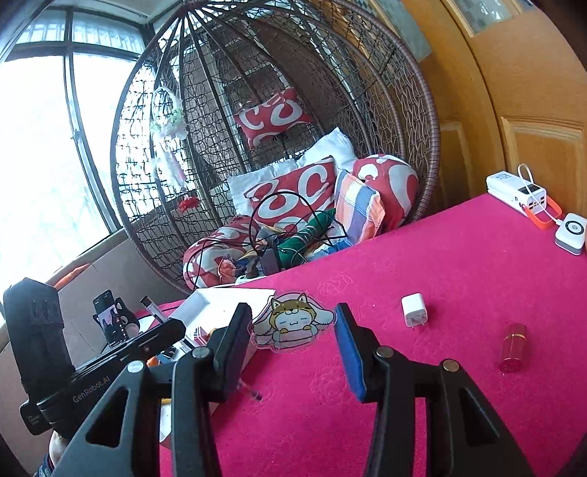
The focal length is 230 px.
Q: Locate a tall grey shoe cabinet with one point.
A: no tall grey shoe cabinet in this image
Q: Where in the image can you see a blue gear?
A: not in this picture
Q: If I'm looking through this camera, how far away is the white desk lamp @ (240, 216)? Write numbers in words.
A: white desk lamp not visible
